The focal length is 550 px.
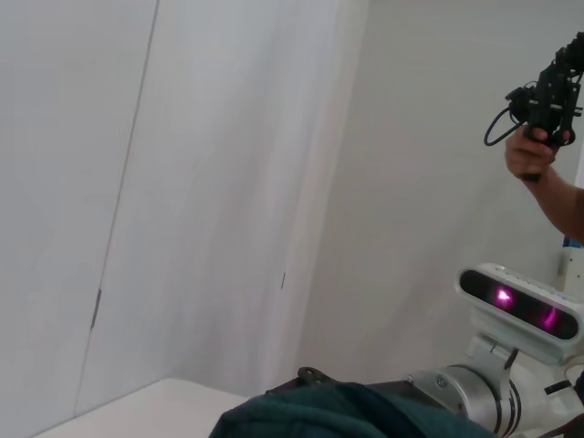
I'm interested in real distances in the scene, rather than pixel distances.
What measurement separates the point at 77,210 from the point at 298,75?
63.5 cm

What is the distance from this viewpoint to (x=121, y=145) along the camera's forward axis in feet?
1.860

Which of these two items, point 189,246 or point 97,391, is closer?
point 97,391

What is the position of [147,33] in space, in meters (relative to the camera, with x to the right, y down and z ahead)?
(-0.142, -0.193, 0.574)

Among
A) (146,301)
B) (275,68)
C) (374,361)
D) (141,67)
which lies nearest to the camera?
(141,67)

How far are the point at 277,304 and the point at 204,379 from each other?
353mm

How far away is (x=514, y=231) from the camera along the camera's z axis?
1408 millimetres

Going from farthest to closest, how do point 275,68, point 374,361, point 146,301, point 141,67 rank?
point 374,361
point 275,68
point 146,301
point 141,67

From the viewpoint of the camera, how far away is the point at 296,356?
150.0 centimetres

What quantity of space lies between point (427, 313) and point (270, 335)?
45.1 cm

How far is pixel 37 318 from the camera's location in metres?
0.501

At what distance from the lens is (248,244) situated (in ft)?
3.186

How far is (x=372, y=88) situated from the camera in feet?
5.015

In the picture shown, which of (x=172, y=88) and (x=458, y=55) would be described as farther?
(x=458, y=55)

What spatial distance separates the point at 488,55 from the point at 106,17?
1203 millimetres

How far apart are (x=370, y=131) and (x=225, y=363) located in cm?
80.4

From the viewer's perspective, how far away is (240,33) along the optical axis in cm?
77.9

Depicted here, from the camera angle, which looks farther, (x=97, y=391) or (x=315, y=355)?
(x=315, y=355)

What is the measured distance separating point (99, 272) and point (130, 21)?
9.91 inches

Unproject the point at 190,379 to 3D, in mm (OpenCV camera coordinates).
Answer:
(-146, 240, 850)

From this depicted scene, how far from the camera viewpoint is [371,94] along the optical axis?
152.7cm

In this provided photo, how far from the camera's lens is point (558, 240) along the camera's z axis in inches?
54.23

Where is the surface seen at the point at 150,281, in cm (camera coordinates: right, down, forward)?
(-16.4, 7.3, 67.2)
